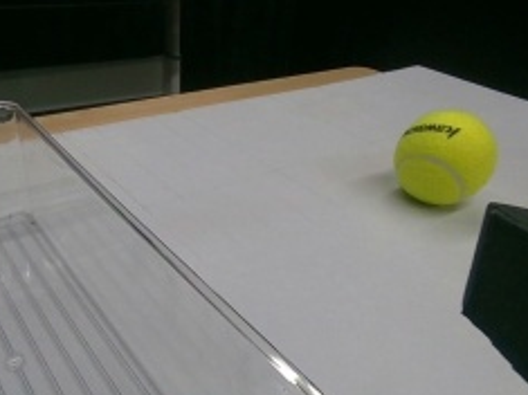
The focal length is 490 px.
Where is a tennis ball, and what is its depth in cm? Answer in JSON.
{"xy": [448, 147], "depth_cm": 31.5}
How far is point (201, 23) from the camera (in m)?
1.749
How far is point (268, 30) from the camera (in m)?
1.786
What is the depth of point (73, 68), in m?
1.613
